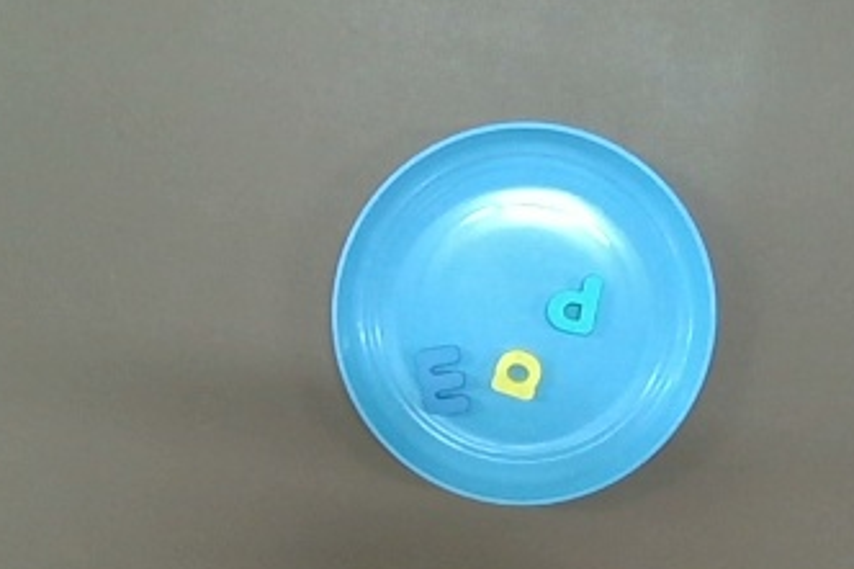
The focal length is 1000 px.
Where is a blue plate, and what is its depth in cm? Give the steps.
Position in the image: (526, 299)
Edges: (333, 314), (713, 314)
Span in pixels = 713 − 333 = 380 px
Actual span ≈ 19.6 cm
Distance = focal length × actual span / span in pixels = 1000 × 19.6 / 380 = 51.6 cm
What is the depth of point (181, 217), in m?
0.529
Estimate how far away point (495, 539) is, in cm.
56.1
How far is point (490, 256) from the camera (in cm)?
52.4
